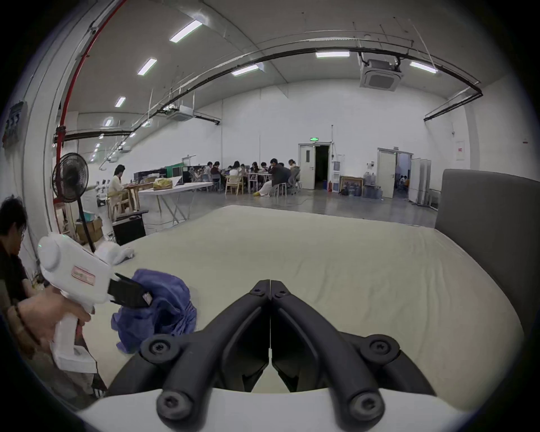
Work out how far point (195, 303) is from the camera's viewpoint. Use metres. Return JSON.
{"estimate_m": 0.38}

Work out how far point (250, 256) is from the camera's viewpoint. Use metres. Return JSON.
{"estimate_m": 0.66}

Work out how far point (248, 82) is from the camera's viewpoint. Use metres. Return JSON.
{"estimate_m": 5.85}

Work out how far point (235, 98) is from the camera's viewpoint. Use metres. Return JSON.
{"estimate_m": 7.14}

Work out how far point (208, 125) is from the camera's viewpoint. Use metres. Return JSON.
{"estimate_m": 8.20}

